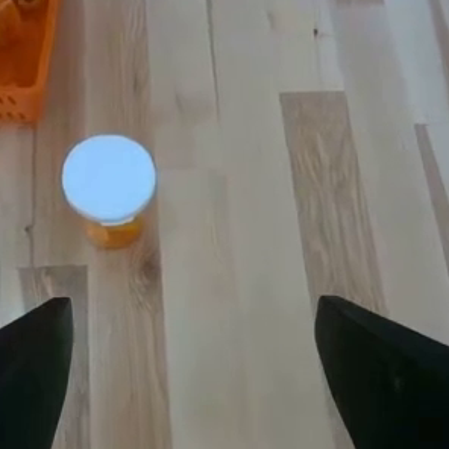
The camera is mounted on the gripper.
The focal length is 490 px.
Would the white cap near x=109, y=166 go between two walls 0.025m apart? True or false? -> false
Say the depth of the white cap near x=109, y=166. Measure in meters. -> 0.240m
